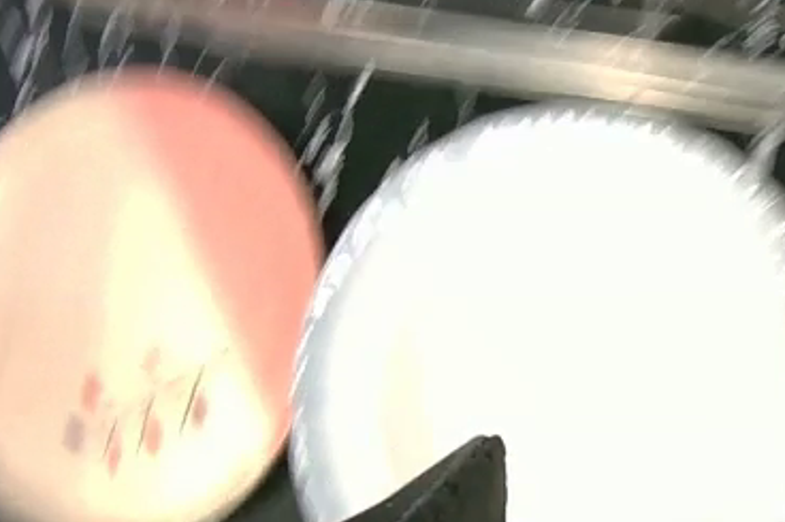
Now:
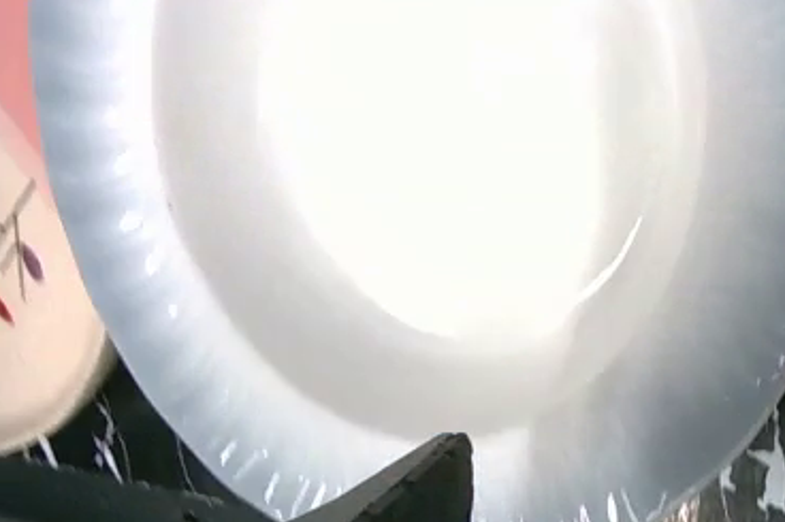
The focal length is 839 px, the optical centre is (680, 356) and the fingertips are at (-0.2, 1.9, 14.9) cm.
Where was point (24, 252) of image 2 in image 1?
[198, 399]
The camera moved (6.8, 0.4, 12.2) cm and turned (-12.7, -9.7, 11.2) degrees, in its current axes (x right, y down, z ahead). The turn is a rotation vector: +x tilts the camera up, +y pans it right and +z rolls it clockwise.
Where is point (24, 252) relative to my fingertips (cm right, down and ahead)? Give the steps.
In image 1: (198, 399)
Lens distortion: small
Corrected for the turn = (198, 399) rotated by (12.7, 9.7, -11.2) degrees = (369, 290)
Disparity in x = 369 - 24 = 345 px
Pixels from centre = 369 - 680 = -311 px
Depth = (focal length * move right - pixels from centre * move ahead) / disparity = (839 * 6.8 - (-311) * 12.2) / 345 = (5705.2 - (-3794.2)) / 345 = 9499.4 / 345 = 27.5 cm
Right of the camera ≈ -21.8 cm
Down from the camera ≈ -3.5 cm
Offset = (right, down, depth) - fingertips = (-21.8, -3.5, 27.5) - (-0.2, 1.9, 14.9) = (-21.6, -5.4, 12.6) cm
Between the fingers? no
